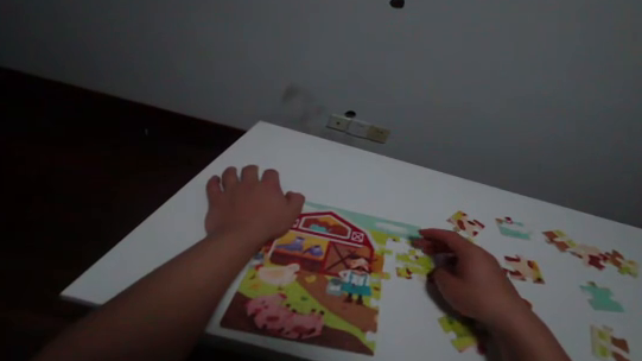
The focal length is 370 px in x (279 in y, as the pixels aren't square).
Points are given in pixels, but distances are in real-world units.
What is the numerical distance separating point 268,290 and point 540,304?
353mm

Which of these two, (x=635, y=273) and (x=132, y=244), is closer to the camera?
(x=132, y=244)

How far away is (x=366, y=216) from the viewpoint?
53.5cm

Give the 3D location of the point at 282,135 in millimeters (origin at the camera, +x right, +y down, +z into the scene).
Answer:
(-66, -106, 662)

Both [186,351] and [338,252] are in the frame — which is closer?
[186,351]

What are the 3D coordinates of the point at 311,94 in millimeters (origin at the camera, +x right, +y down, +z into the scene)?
(-32, -412, 1315)

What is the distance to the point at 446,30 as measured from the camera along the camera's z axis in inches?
44.57

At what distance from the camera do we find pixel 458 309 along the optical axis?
40.1 cm

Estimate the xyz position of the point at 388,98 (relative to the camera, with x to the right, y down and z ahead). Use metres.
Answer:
(0.253, -0.403, 1.316)

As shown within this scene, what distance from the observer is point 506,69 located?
121.9 cm

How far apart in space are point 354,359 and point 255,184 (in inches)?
11.00

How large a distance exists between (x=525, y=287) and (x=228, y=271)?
39.4cm

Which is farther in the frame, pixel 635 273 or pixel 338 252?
pixel 635 273

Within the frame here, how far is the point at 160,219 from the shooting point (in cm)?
46.8

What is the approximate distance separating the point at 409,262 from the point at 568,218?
0.39 metres

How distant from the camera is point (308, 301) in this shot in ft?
1.38

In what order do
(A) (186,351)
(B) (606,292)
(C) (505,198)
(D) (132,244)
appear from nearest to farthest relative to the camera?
(A) (186,351), (D) (132,244), (B) (606,292), (C) (505,198)

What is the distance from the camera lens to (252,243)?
1.387 ft

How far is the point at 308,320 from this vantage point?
1.319 ft

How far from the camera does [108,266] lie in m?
0.42

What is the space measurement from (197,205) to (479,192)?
48.8 cm

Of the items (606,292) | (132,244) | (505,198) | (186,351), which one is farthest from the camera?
(505,198)

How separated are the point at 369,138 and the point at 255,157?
940 millimetres
